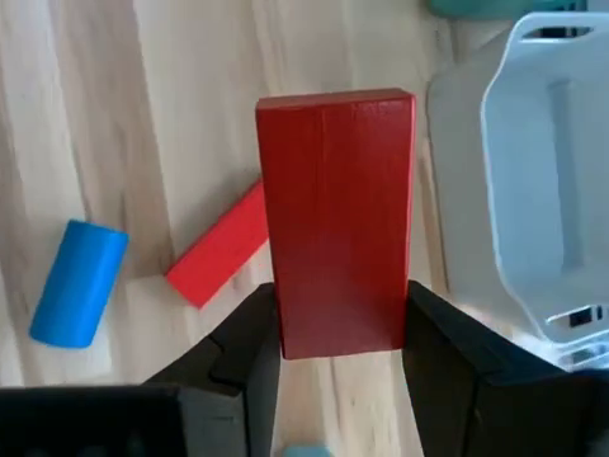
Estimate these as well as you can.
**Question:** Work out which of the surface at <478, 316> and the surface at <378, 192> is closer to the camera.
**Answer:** The surface at <378, 192>.

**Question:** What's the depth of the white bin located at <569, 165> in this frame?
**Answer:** 346 mm.

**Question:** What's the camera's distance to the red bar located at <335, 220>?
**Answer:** 84 mm.

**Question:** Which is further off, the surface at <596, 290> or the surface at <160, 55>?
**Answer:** The surface at <596, 290>.

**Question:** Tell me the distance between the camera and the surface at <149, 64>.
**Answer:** 238 mm.

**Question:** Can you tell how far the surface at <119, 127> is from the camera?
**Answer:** 233 mm.

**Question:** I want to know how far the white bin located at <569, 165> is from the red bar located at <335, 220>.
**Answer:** 343 mm.

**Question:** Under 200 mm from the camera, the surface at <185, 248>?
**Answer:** No.

